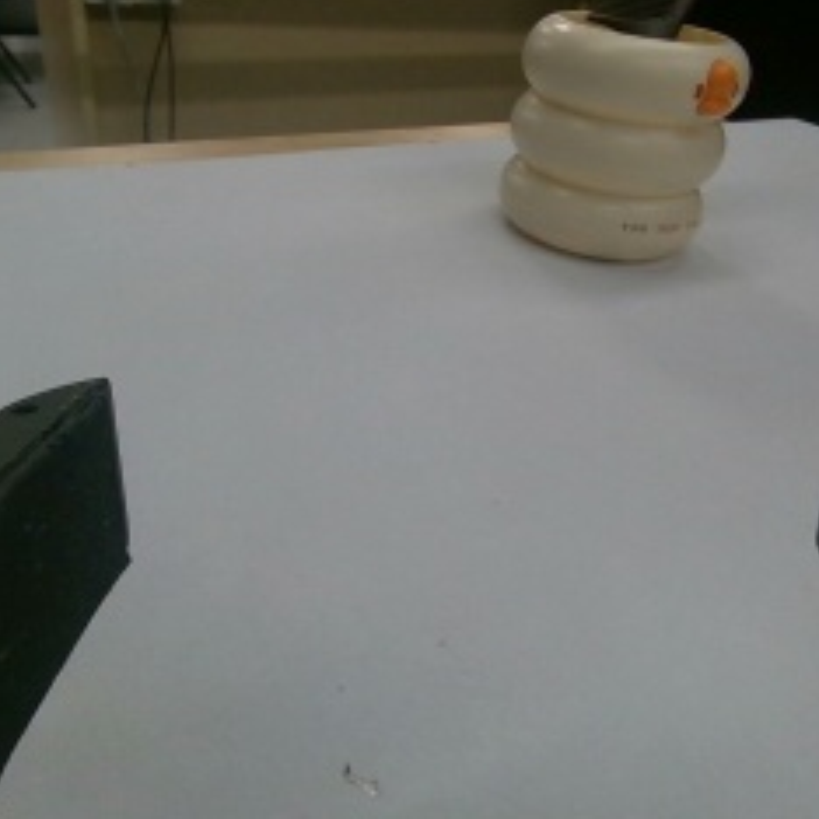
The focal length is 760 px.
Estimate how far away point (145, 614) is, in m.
0.17
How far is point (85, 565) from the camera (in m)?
0.09
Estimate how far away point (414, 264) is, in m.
0.35
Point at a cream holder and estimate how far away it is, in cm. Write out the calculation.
Pixel: (631, 96)
Opposite edges: (601, 258), (640, 41)
Size in pixels = sqrt((640 - 601)^2 + (258 - 41)^2) = 220 px
True size: about 9.4 cm
Distance = focal length * true size / size in pixels = 760 * 9.4 / 220 = 32.5 cm
